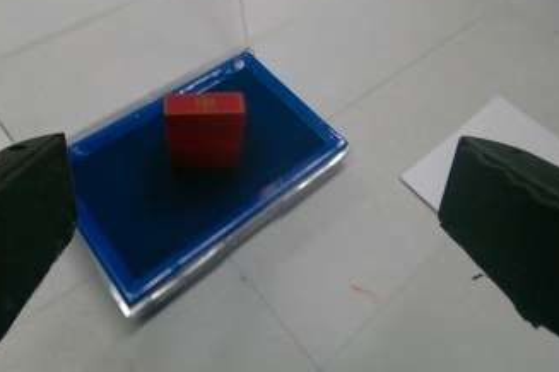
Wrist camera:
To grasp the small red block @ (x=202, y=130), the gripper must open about 1.3 inches.
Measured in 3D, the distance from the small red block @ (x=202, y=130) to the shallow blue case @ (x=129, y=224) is 2.1 inches.
